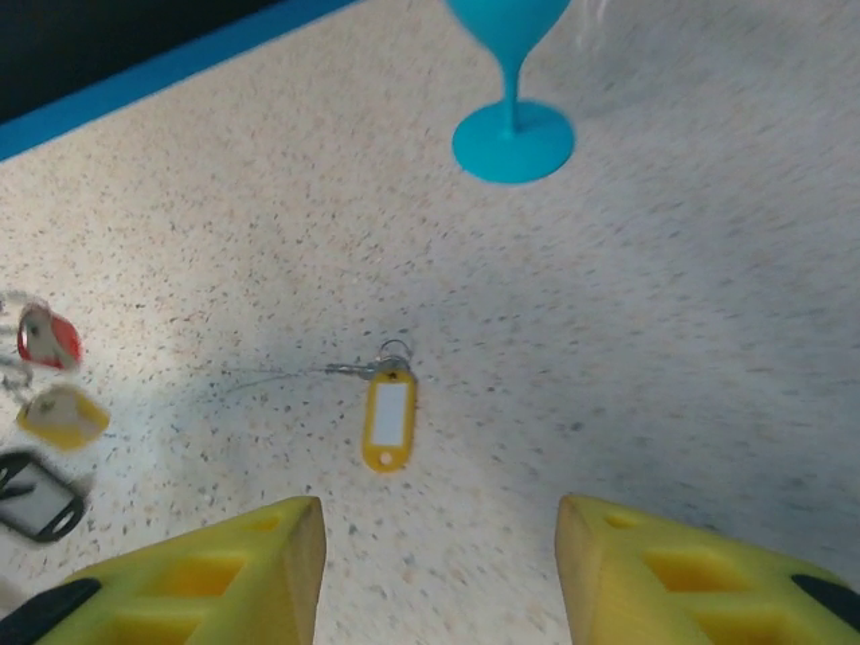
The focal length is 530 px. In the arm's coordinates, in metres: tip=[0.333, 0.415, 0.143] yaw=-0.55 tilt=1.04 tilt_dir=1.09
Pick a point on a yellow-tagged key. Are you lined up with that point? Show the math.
Yellow-tagged key: pixel (387, 415)
Going straight down, the gripper lands at: (478, 600)
Error right in the picture ≈ -0.038 m
Error up in the picture ≈ 0.076 m
Picture right, in the arm's axes = (cos(yaw), sin(yaw)) = (cos(-0.55), sin(-0.55)) = (0.853, -0.523)
Picture up, in the arm's axes = (-sin(yaw), cos(yaw)) = (0.523, 0.853)
Move = error right × picture right + error up × picture up = -0.038 × (0.853, -0.523) + 0.076 × (0.523, 0.853) = (0.007, 0.085) m
New position = tip + move = (0.333, 0.415) + (0.007, 0.085) = (0.340, 0.500) m
Distance to move = √(0.007² + 0.085²) = 0.085 m
Lined up (within 0.02 m)? 0.085 ≥ 0.02, so no
